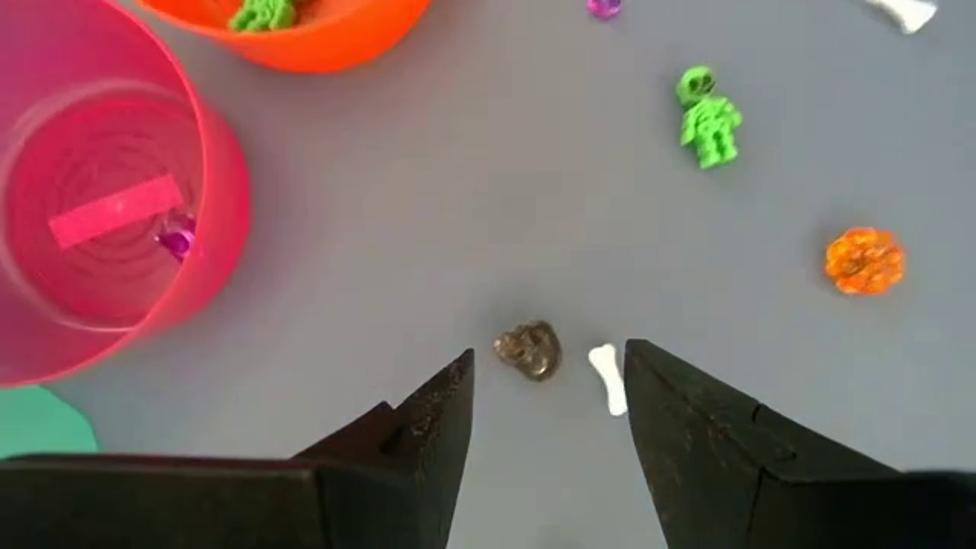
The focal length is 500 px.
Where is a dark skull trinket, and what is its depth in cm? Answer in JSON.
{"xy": [531, 351], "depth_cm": 16.9}
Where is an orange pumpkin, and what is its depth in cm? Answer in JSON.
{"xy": [863, 261], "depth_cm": 17.1}
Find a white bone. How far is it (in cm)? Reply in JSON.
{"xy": [609, 378], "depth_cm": 17.6}
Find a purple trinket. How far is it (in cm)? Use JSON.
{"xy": [177, 238], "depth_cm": 17.8}
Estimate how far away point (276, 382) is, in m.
0.179
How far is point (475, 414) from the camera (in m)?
0.178
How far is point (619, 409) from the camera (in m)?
0.176
